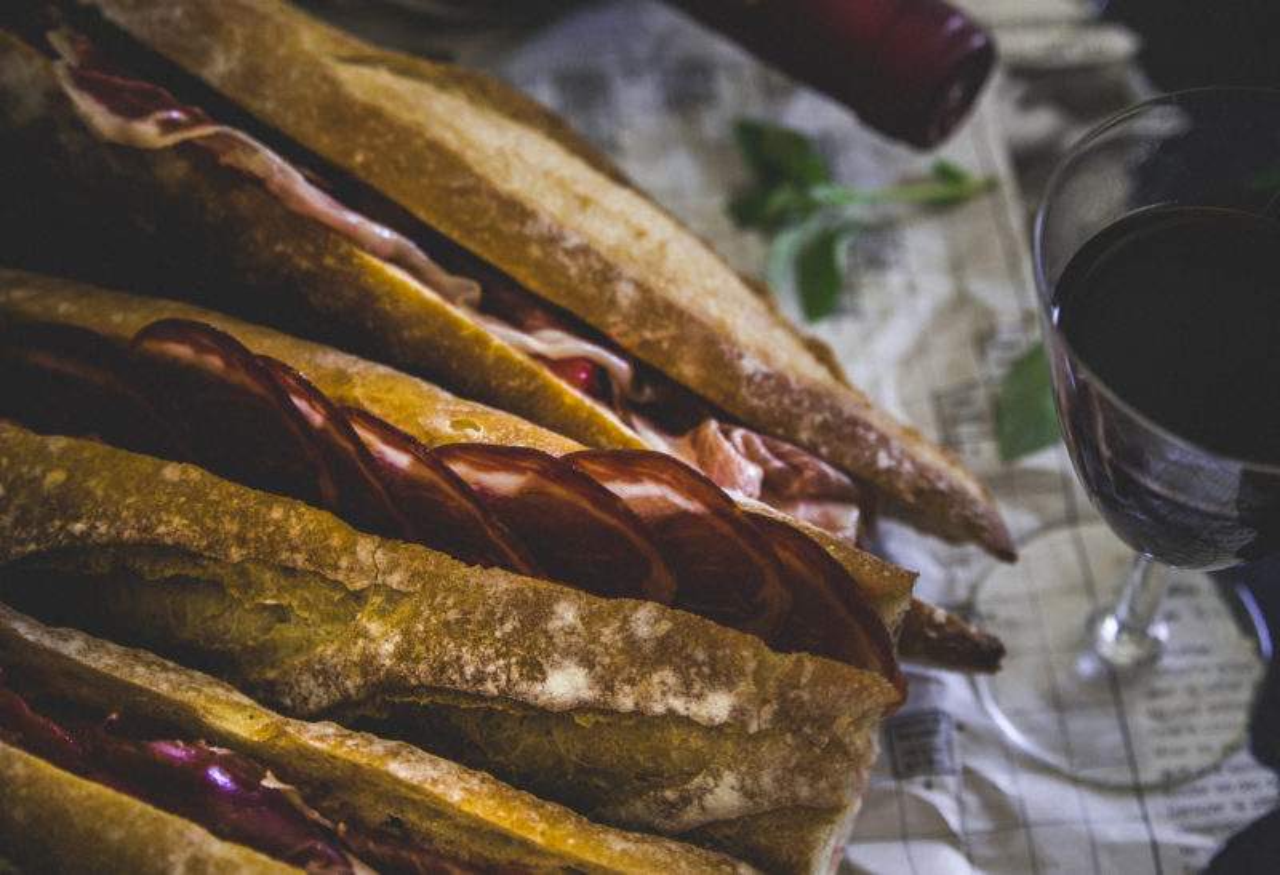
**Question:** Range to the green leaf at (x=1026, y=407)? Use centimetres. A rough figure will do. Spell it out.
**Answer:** forty-three centimetres

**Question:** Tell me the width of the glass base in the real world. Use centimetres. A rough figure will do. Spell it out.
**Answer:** seven centimetres

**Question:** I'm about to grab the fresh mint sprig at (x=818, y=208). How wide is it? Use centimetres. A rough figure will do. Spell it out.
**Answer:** five centimetres

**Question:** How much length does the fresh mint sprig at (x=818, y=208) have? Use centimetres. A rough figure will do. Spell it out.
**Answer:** seven centimetres

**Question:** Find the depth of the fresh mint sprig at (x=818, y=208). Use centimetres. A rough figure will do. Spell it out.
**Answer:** forty-seven centimetres

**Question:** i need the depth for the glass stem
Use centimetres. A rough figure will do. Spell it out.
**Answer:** forty-one centimetres

